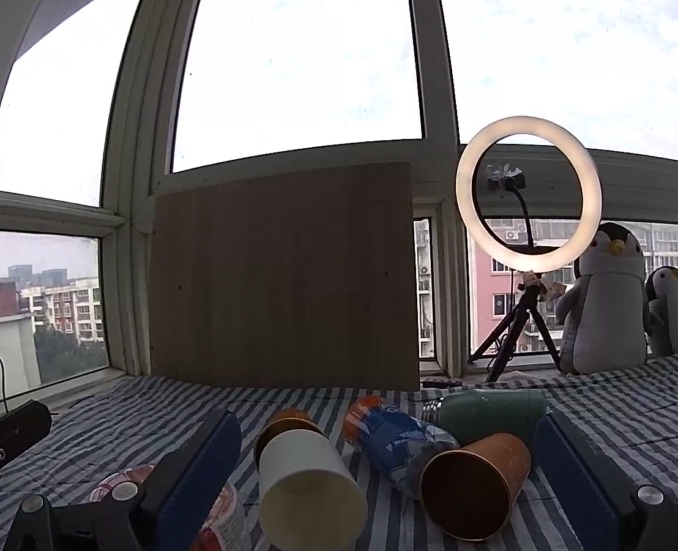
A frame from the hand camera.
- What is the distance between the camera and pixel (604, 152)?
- 0.633 metres
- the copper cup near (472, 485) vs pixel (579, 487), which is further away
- the copper cup near (472, 485)
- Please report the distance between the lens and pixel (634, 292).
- 0.535 metres
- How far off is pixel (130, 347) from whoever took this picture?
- 0.794 metres
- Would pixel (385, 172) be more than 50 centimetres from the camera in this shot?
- yes
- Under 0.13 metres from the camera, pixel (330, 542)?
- no
